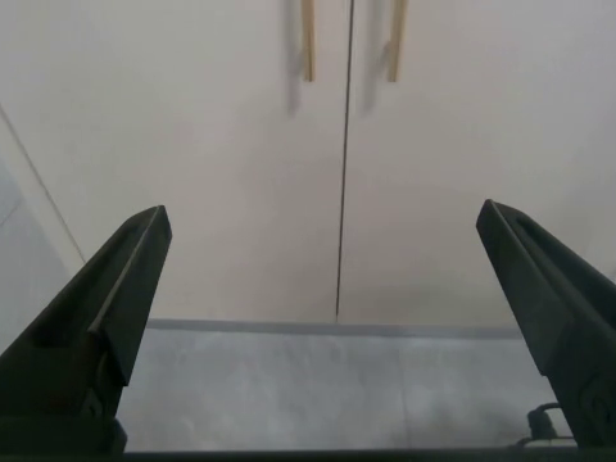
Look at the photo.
the double doors at <344, 153> camera range (millimeters):
503
lens-to-surface at <334, 412> distance (millimeters):
769
the surface at <324, 75> depth value (millimeters):
433
foreground pick, the surface at <144, 96> vs the surface at <60, 266>:
surface at <144, 96>
line length the double doors at <344, 153> to the surface at <60, 266> (millimeters):
500
the surface at <497, 318> distance from lens (millimeters):
724
